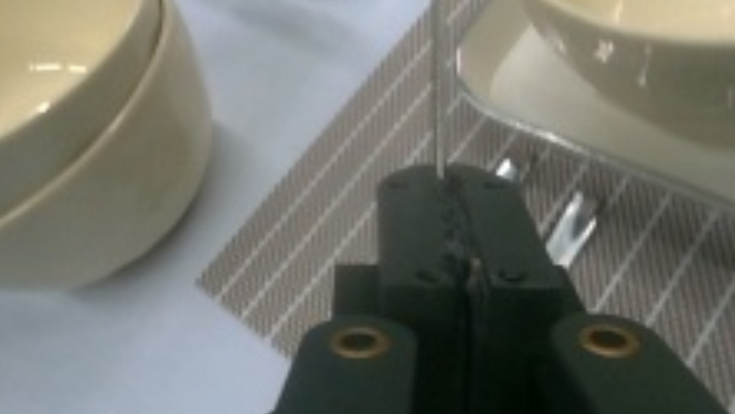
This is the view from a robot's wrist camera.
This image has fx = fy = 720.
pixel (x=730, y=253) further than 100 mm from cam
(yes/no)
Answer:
Yes
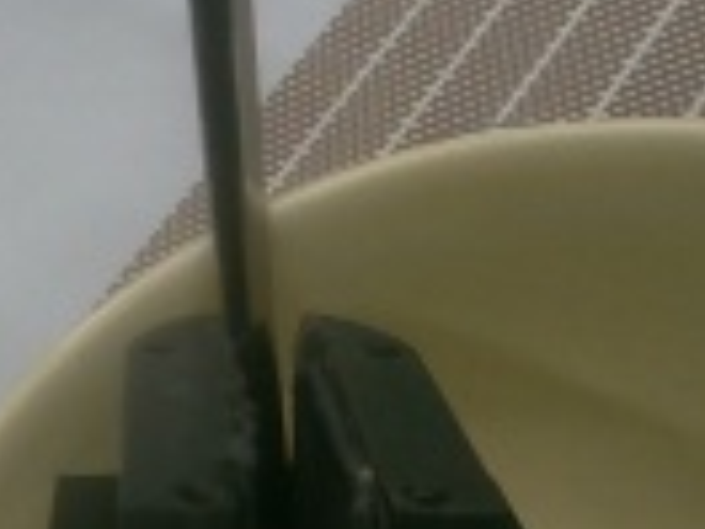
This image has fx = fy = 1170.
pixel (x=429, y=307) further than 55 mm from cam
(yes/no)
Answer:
Yes
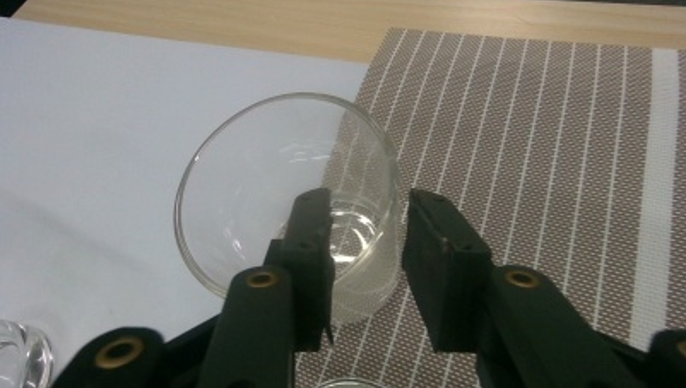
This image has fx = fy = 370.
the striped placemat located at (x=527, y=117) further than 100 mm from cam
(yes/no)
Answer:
Yes
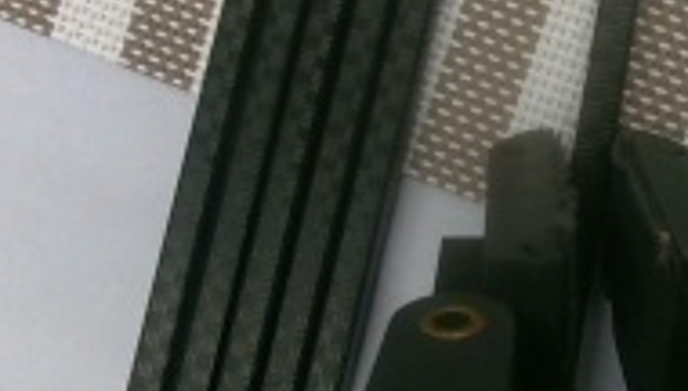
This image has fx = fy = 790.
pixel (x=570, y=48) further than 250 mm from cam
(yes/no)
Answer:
No
